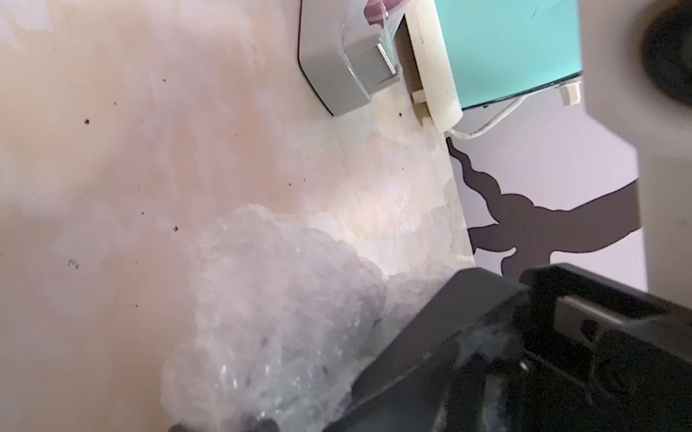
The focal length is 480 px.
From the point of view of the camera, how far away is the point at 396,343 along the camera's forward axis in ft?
0.432

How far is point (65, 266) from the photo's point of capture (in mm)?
110

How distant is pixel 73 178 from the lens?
0.115 metres

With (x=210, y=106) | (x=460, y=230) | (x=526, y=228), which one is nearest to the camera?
(x=210, y=106)

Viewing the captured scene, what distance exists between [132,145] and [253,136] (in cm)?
7.8

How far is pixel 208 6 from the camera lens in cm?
19.3

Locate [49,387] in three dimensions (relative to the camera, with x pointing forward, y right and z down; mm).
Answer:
(103, -70, 39)

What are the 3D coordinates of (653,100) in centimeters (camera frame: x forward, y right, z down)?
(10.9, 5.5, -2.1)

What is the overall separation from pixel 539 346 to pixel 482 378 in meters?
0.019

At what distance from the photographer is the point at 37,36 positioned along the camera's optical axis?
109 mm

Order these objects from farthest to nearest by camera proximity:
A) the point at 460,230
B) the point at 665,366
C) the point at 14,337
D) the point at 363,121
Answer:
the point at 460,230 > the point at 363,121 > the point at 665,366 > the point at 14,337

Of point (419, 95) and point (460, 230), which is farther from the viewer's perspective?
point (460, 230)

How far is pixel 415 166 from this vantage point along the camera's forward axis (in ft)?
1.602

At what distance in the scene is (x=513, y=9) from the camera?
0.474 meters

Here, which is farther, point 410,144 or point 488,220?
point 488,220

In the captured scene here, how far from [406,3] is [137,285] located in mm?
235

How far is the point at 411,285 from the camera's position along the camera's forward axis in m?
0.152

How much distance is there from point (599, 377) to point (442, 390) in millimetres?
35

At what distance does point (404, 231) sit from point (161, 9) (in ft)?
0.943

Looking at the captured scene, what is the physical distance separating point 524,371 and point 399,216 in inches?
10.57

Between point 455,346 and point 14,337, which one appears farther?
point 455,346

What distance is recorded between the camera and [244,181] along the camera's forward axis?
19.8cm

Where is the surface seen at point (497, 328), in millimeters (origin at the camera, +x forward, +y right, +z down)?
(136, 35, 25)
